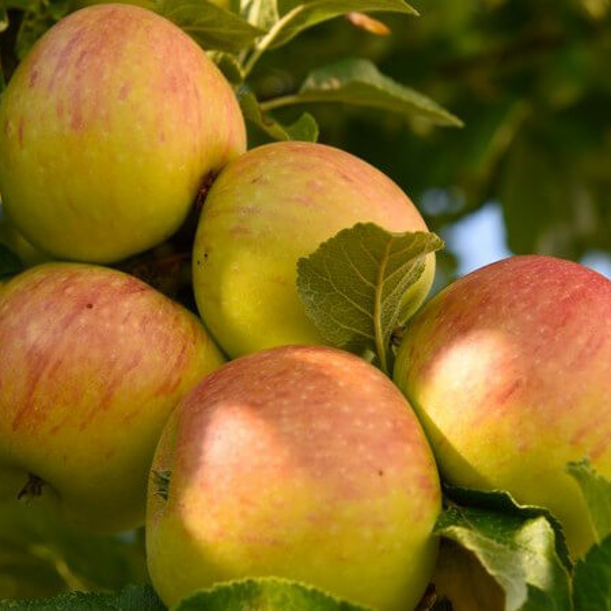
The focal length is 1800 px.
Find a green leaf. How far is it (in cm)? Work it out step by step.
Pixel: (365, 93)
Edges: (265, 102), (462, 121)
Size in pixels = √((462 - 265)² + (121 - 102)²) = 198 px
Physical size ≈ 6.1 cm
Distance from the camera = focal length · physical size / size in pixels = 1800 · 6.1 / 198 = 55.5 cm
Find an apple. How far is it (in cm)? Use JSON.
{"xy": [549, 386], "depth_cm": 41.4}
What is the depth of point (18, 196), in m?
0.468
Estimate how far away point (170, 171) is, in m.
0.464
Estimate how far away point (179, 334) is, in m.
0.458
